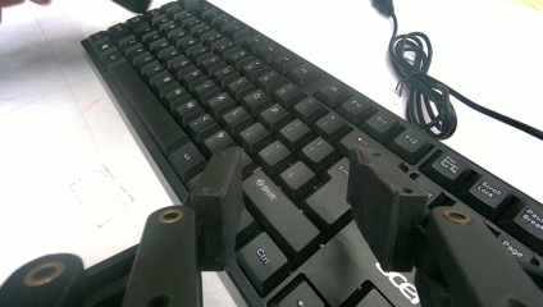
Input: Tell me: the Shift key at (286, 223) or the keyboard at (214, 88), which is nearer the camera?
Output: the Shift key
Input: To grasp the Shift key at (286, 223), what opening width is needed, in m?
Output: around 0.017 m
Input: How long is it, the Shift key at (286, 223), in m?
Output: around 0.048 m
